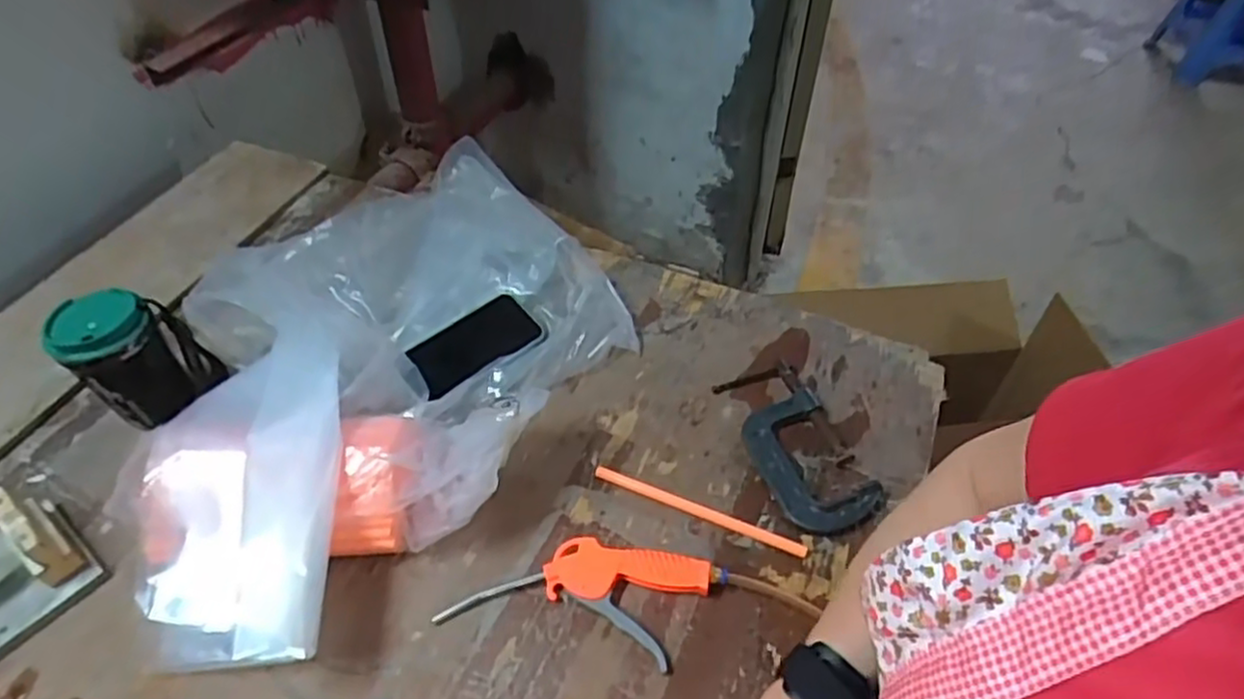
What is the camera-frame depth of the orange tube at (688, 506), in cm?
66.8
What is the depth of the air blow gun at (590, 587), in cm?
61.0
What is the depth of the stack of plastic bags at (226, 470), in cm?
62.4
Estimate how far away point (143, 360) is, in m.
0.68
